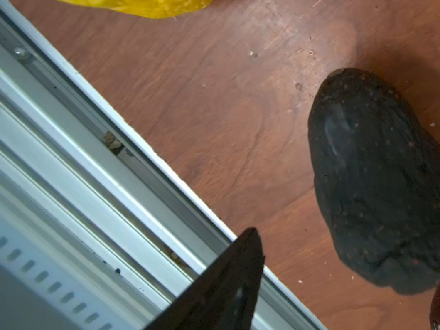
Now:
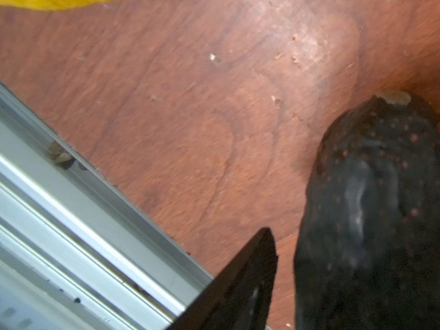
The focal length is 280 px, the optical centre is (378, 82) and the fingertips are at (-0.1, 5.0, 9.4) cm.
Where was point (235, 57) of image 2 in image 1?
[268, 52]
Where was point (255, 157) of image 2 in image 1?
[279, 129]
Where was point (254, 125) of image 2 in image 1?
[279, 104]
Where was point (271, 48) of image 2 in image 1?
[294, 45]
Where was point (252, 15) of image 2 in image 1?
[282, 22]
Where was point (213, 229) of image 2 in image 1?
[242, 194]
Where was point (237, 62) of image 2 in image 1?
[269, 56]
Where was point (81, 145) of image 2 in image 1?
[141, 127]
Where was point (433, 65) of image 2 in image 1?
[407, 54]
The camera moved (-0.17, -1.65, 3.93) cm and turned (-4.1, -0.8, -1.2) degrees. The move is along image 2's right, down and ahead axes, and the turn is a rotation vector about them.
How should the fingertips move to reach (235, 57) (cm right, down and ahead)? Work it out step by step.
Match in image 1: (268, 52)
Lens distortion: small
With the camera's turn undone = (268, 52) rotated by (4.1, 0.8, 1.2) degrees = (272, 29)
Shift in x = 272 - 235 = 37 px
Pixels from centre = 272 - 378 = -106 px
Depth = (focal length * move right - pixels from centre * move ahead) / shift = (280 * (-0.17) - (-106) * 3.93) / 37 = (-47.6 - (-416.58)) / 37 = 368.98 / 37 = 10.0 cm
Right of the camera = (x - centre x) * depth / focal length = (235 - 378) * 10.0 / 280 = -5.1 cm
Down from the camera = (y - centre y) * depth / focal length = (57 - 82) * 10.0 / 280 = -0.9 cm
From the fingertips = (right, down, depth) - fingertips = (-5.1, -0.9, 10.0) - (-0.1, 5.0, 9.4) = (-5.0, -5.9, 0.6) cm
Between the fingers? no
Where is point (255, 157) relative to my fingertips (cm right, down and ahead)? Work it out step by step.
Match in image 1: (279, 129)
Lens distortion: small
With the camera's turn undone = (279, 129) rotated by (4.1, 0.8, 1.2) degrees = (284, 106)
Shift in y = 106 - 157 = -51 px
Pixels from centre = 106 - 82 = 24 px
Depth = (focal length * move down - pixels from centre * move ahead) / shift = (280 * (-1.65) - 24 * 3.93) / (-51) = (-462 - 94.32) / (-51) = -556.32 / (-51) = 10.9 cm
Right of the camera ~ -4.8 cm
Down from the camera ~ 2.7 cm
From the fingertips = (right, down, depth) - fingertips = (-4.8, 2.7, 10.9) - (-0.1, 5.0, 9.4) = (-4.7, -2.3, 1.5) cm
Between the fingers? no
